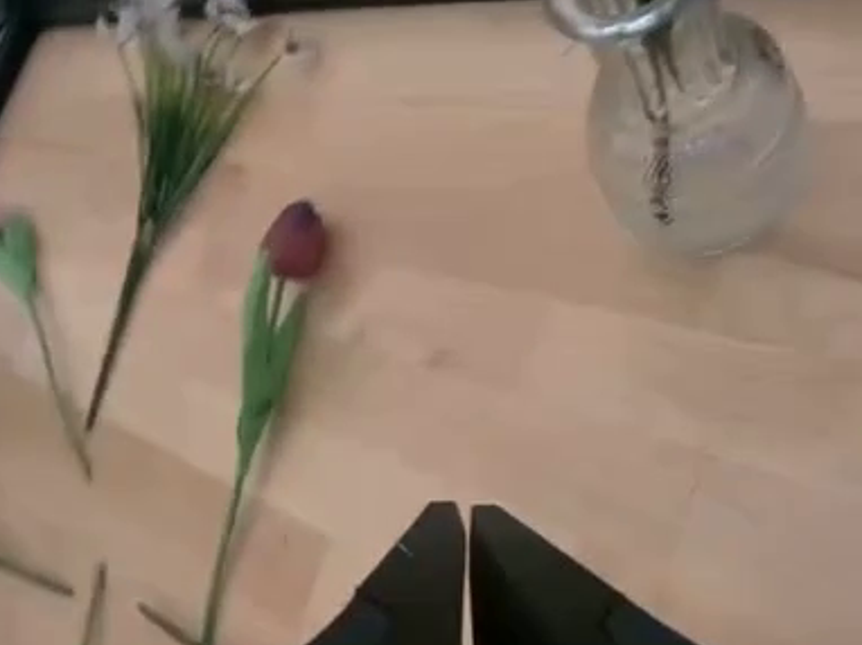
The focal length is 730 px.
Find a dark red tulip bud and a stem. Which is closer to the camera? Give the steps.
Dark red tulip bud: pixel (294, 242), depth ≈ 38.6 cm
Stem: pixel (48, 361), depth ≈ 52.3 cm
Comparison: 38.6 < 52.3
Answer: dark red tulip bud
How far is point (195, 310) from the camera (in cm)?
45.2
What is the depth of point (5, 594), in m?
0.480
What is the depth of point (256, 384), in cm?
39.6
